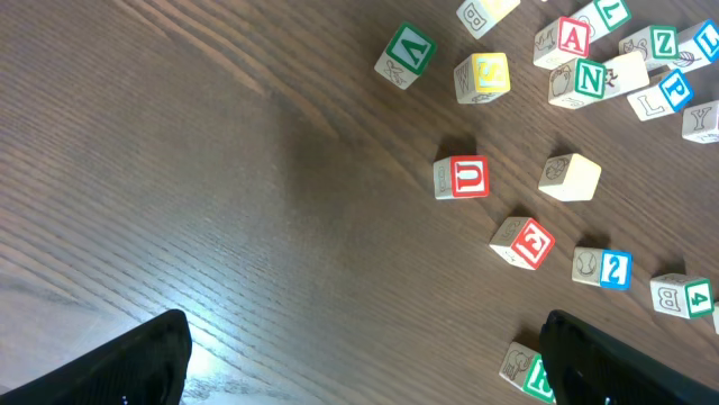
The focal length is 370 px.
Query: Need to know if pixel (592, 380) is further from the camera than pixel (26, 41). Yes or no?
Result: no
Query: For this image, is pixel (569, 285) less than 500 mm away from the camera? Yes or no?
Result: yes
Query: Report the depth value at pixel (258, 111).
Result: approximately 267 mm
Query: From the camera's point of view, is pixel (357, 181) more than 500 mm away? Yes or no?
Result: no
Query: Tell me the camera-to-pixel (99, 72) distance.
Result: approximately 245 mm
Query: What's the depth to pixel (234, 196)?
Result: approximately 261 mm
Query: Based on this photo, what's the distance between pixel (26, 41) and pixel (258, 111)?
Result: approximately 152 mm
